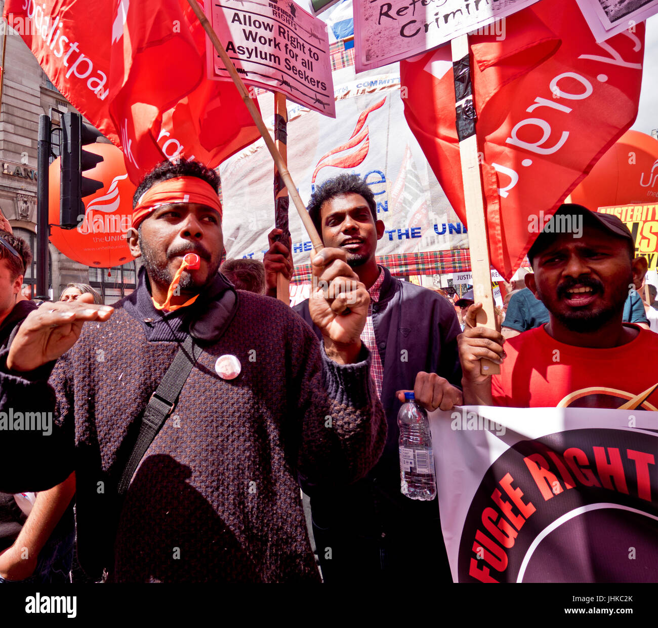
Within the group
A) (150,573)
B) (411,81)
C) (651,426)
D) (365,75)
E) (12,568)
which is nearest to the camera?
(150,573)

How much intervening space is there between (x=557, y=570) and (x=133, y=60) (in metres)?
3.56

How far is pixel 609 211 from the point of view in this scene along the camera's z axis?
5832mm

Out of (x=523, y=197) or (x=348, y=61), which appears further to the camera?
(x=348, y=61)

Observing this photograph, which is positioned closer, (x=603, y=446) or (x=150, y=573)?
(x=150, y=573)

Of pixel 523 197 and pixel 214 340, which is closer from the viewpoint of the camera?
pixel 214 340

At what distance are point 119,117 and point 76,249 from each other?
4.39 m

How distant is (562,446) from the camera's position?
1.73 meters

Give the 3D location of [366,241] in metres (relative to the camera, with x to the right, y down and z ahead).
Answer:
(0.21, -0.42, 2.51)

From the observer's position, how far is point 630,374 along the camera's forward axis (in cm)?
176

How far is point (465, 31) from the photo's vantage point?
6.81ft

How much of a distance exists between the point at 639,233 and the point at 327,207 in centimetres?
491

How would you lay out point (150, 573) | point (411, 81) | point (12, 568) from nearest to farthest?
point (150, 573), point (12, 568), point (411, 81)

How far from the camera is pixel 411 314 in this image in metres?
2.34

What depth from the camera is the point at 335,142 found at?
16.5ft

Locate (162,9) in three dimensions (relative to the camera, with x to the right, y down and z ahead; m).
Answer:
(-1.07, -1.96, 2.82)

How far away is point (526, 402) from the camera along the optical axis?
1.90 metres

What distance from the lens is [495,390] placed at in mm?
1971

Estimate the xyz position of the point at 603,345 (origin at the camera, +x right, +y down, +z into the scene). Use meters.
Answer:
(1.16, 0.13, 1.86)

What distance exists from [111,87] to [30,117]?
16.6m

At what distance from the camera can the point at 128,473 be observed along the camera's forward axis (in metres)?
1.40

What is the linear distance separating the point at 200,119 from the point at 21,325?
233cm

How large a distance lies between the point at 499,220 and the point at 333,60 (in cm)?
465
